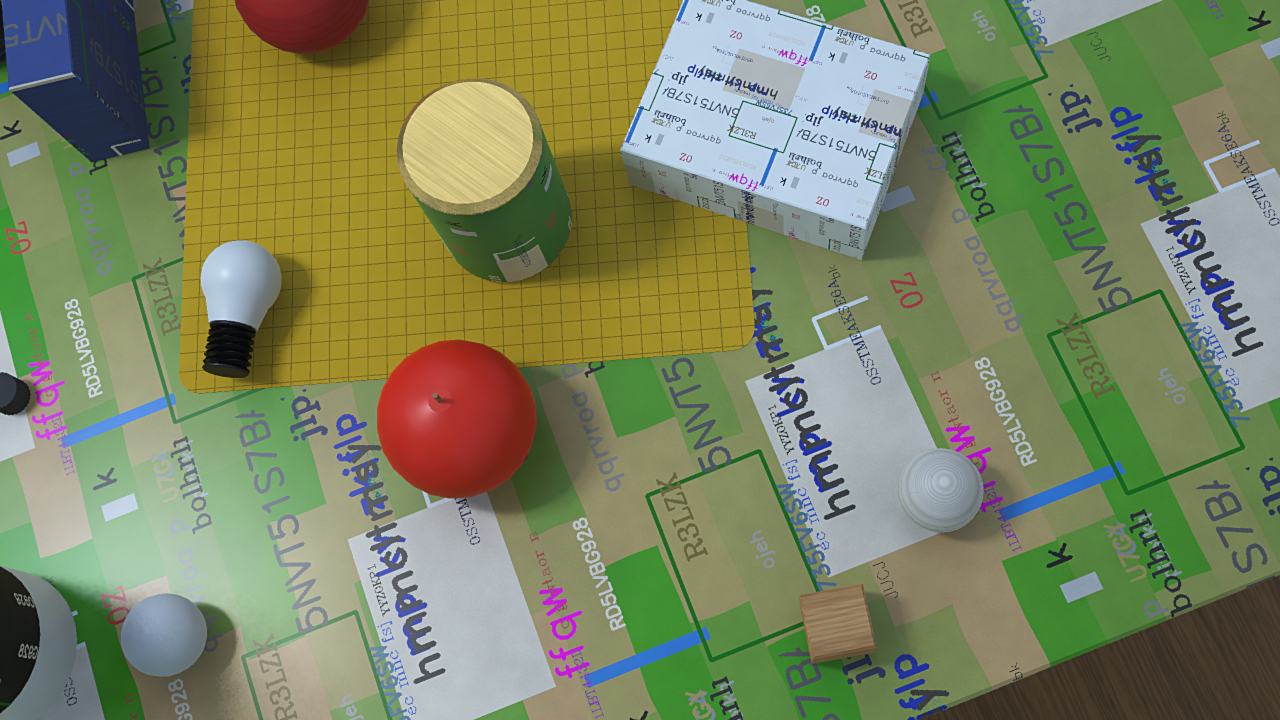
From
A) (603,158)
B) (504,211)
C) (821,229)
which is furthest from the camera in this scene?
(603,158)

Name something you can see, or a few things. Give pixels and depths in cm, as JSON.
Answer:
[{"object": "ball", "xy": [163, 635], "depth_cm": 73.2}, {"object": "block", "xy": [837, 623], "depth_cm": 70.9}]

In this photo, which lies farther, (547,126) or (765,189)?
(547,126)

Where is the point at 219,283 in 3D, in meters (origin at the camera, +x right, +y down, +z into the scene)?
(-0.229, -0.042, 0.783)

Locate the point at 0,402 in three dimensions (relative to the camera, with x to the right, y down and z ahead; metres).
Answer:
(-0.358, 0.024, 0.805)

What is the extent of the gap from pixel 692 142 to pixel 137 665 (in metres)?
0.397

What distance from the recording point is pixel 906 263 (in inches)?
31.12

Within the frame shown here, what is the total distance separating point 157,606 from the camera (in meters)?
0.740

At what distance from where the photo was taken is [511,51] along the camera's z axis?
0.851 meters

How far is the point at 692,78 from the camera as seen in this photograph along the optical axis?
2.561ft

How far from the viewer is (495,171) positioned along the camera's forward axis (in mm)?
709

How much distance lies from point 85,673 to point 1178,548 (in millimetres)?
578

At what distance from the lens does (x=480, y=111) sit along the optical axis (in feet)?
2.359

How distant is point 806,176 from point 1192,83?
0.762 ft

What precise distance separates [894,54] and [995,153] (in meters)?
0.084

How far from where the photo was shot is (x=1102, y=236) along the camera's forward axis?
784 millimetres

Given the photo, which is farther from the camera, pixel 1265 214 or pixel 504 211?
pixel 1265 214

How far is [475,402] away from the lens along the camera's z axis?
2.348 ft
